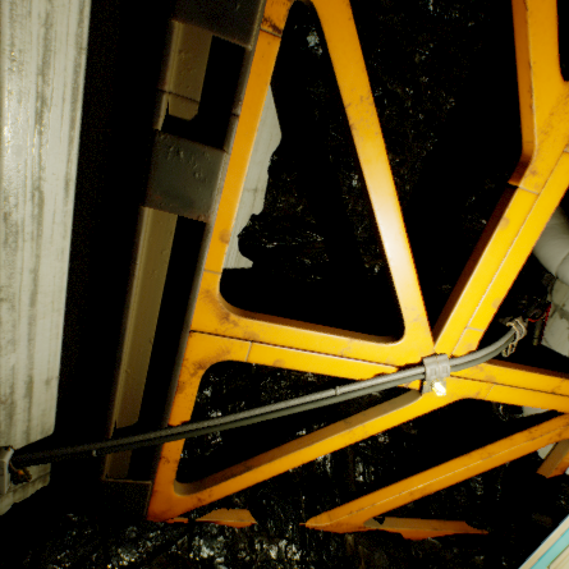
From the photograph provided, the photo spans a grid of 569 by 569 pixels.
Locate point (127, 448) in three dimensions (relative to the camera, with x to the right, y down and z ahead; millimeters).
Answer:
(-1334, 1402, 3399)

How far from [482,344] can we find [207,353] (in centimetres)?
466

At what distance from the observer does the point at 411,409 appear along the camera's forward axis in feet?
12.7

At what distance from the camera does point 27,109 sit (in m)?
2.47

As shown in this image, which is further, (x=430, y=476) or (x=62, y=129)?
(x=430, y=476)

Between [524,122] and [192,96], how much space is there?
92.0 inches

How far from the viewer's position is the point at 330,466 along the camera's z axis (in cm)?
491

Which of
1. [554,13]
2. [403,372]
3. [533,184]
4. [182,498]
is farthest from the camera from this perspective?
[182,498]

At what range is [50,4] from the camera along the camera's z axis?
236 cm

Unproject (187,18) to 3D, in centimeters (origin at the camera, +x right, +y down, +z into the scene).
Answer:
(-52, -142, 232)

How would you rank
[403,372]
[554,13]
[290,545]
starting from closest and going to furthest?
[554,13] < [403,372] < [290,545]

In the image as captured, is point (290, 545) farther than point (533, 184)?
Yes

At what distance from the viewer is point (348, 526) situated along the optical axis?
14.7 feet

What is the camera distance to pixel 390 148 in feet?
14.6

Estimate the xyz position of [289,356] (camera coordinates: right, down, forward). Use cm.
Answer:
(5, 61, 339)

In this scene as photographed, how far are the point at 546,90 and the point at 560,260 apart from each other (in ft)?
7.25

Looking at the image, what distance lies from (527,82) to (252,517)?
15.0ft

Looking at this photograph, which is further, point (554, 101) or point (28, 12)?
point (554, 101)

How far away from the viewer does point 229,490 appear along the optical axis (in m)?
3.93

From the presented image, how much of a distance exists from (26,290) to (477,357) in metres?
3.69

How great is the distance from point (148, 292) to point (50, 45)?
1.59 m

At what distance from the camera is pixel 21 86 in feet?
7.88

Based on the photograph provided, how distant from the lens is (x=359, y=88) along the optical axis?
2.65 m
